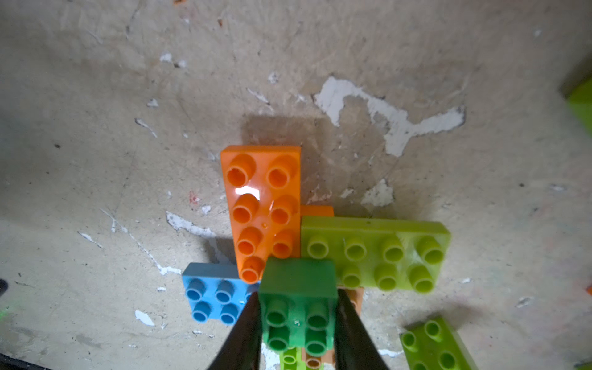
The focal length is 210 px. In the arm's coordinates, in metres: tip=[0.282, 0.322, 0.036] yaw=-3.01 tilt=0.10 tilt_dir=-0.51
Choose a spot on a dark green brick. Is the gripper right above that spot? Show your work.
Dark green brick: at (299, 281)
Going straight down, the gripper lands at: (296, 302)
Error right in the picture: about 0.001 m
Error up in the picture: about 0.015 m
Picture right, in the arm's axes = (cos(yaw), sin(yaw)) = (cos(-3.01), sin(-3.01)) = (-0.991, -0.131)
Picture up, in the arm's axes = (-sin(yaw), cos(yaw)) = (0.131, -0.991)
Move = error right * picture right + error up * picture up = 0.001 * (-0.991, -0.131) + 0.015 * (0.131, -0.991) = (0.001, -0.015) m
Goal = tip + move = (0.282, 0.322) + (0.001, -0.015) = (0.283, 0.307) m
Distance to move = sqrt(0.001^2 + (-0.015)^2) = 0.015 m
Lined up (within 0.02 m)? 0.015 < 0.02, so yes
